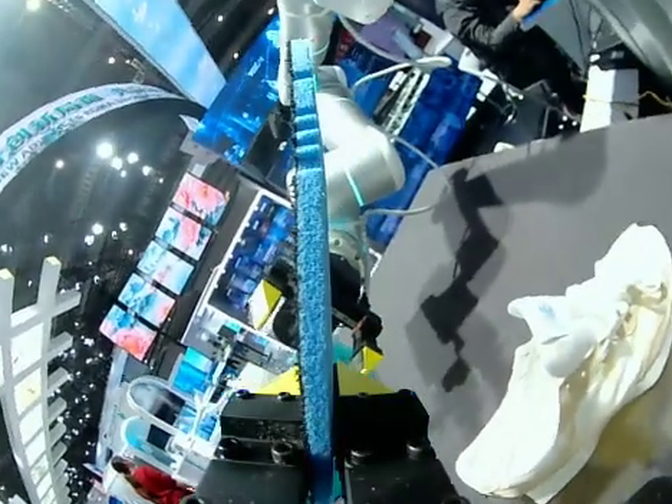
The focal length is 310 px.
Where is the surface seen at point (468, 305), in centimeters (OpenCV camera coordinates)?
(22.7, 9.1, 47.9)

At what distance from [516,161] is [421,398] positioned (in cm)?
48.9

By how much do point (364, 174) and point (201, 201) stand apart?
6636 mm

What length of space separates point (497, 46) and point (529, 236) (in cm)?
114.9

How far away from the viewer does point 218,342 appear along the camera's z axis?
616.7cm

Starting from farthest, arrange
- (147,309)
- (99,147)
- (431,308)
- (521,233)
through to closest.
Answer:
(147,309) → (99,147) → (431,308) → (521,233)

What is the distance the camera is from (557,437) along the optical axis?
149mm

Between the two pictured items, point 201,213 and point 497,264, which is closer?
point 497,264

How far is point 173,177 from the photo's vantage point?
605.6 centimetres

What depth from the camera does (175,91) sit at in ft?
14.28

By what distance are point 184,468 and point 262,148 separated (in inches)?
222.21

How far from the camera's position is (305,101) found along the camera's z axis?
7.9 centimetres

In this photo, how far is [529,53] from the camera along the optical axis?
944 mm

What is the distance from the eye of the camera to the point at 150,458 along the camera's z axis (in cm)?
399.7

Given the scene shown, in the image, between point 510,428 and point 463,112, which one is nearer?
point 510,428

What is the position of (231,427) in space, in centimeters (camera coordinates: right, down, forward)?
(-2.9, 4.9, 7.1)

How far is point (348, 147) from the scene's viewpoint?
44.6 centimetres

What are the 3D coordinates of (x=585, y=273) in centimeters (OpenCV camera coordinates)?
(30.3, 2.6, 27.7)

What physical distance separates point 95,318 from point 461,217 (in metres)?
8.00

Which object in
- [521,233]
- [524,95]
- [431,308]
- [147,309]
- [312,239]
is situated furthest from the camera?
[147,309]

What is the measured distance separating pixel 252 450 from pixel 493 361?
0.39 meters

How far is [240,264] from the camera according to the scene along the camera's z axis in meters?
6.56

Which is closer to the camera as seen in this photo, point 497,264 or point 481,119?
point 497,264
